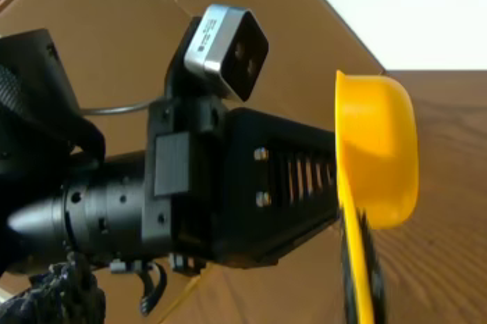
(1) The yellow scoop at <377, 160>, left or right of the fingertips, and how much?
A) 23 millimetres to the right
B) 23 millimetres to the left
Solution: A
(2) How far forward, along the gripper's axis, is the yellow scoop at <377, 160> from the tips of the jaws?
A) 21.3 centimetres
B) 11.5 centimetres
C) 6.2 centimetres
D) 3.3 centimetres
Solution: C
